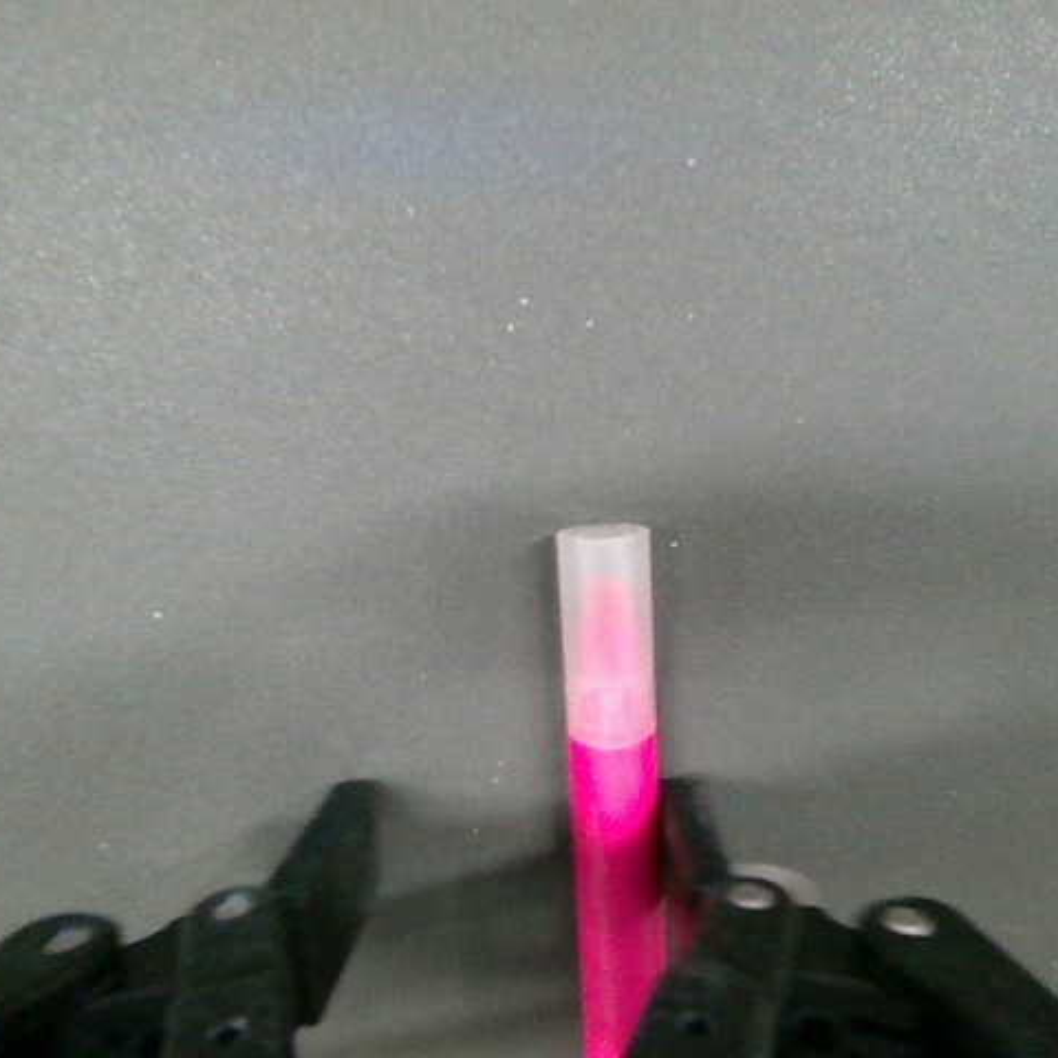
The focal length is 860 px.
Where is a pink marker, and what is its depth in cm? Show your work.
Location: (605, 560)
Endpoints: (571, 792), (657, 789)
Span in the image = √((657 − 571)² + (792 − 789)²) = 86 px
True span ≈ 1.5 cm
Distance from the camera = focal length × true span ÷ span in the image = 860 × 1.5 ÷ 86 = 15.0 cm
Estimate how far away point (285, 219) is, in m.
0.135
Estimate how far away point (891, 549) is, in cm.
14.8
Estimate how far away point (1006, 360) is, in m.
0.143
